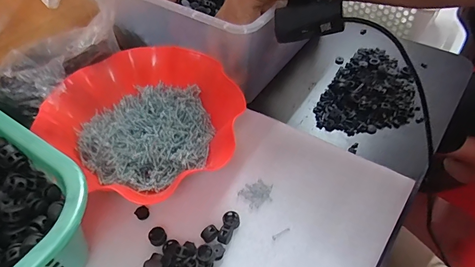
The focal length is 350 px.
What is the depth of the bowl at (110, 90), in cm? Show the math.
Opposite edges: (31, 125), (233, 125)
Actual span ≈ 23.9 cm
Span in pixels = 233 - 31 = 202 px
Depth = focal length * actual span / span in pixels = 350 * 23.9 / 202 = 41.4 cm
